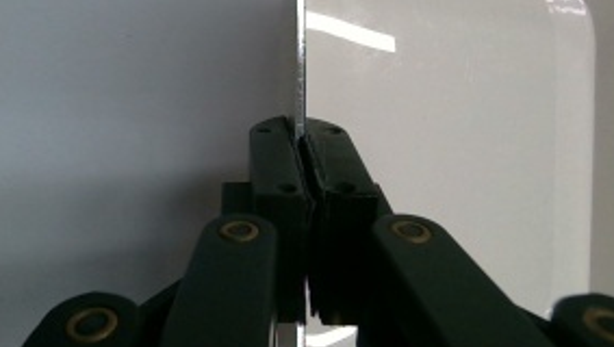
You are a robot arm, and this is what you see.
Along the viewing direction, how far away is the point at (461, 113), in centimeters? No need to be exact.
17
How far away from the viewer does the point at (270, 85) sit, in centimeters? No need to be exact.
15
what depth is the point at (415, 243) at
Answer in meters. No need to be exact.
0.08
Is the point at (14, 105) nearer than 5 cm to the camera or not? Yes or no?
no
